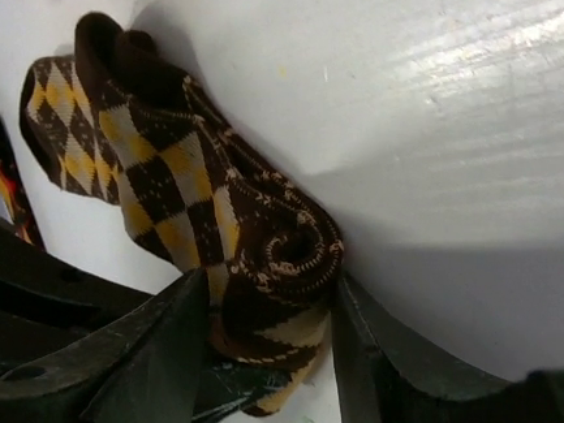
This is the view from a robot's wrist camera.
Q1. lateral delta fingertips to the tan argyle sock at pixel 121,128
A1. Around 54 millimetres to the left.

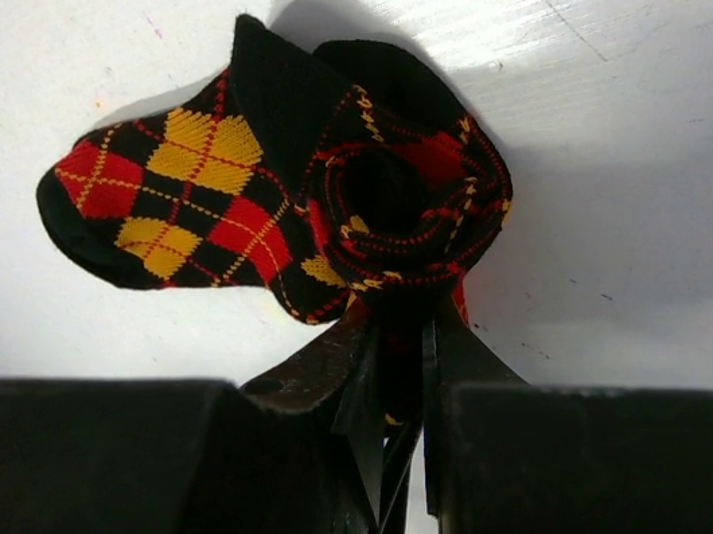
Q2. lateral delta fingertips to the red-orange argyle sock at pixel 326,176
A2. Around 20 millimetres to the left.

